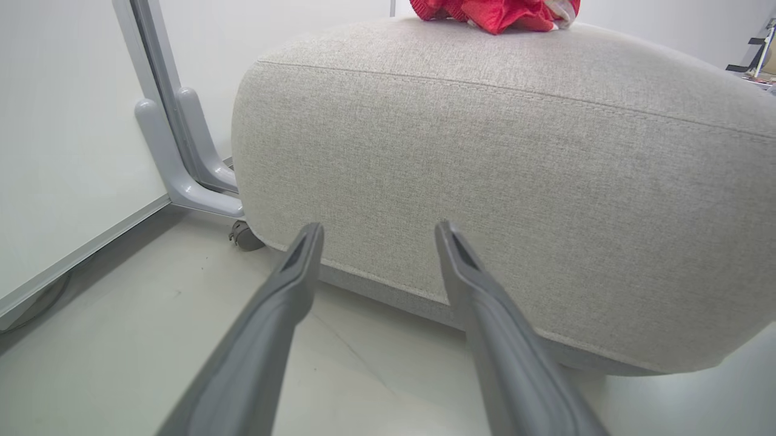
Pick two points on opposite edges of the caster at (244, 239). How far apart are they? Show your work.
Physical size: about 5.7 cm
Endpoints: (232, 225), (253, 249)
Apparent size = sqrt((253 - 232)^2 + (249 - 225)^2) = 32 px
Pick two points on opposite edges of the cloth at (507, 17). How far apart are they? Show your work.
Physical size: about 16.9 cm
Endpoints: (419, 17), (575, 17)
Apparent size = 575 - 419 = 156 px
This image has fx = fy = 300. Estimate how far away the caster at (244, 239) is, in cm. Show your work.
Distance from the camera = focal length * physical size / apparent size = 300 * 5.7 / 32 = 53.4 cm
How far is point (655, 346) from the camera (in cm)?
25.0
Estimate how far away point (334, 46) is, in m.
0.280
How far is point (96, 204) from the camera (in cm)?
41.9
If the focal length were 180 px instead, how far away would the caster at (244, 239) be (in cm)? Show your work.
Distance from the camera = focal length * physical size / apparent size = 180 * 5.7 / 32 = 32.1 cm
